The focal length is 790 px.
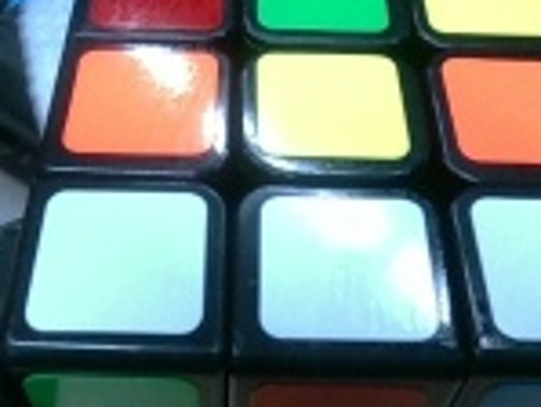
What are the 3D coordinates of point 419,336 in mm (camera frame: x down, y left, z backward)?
(11, -12, -67)

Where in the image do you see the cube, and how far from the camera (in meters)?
(328, 248), 0.071 meters

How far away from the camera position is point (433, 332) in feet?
0.221

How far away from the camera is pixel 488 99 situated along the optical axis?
0.272 ft

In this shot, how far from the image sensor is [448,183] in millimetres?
77

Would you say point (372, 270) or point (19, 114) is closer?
point (372, 270)

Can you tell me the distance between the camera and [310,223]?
0.238 ft

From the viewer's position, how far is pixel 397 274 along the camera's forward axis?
70 millimetres

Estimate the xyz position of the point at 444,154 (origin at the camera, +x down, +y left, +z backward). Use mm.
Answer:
(-5, -17, -79)

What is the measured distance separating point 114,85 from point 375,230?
1.20 inches

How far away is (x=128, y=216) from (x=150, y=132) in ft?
0.033

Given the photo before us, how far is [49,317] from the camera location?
0.214ft

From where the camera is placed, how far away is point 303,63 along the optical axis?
84 mm

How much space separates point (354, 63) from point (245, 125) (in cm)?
1.4

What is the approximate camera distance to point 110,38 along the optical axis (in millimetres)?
85

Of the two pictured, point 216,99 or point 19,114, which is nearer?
point 216,99
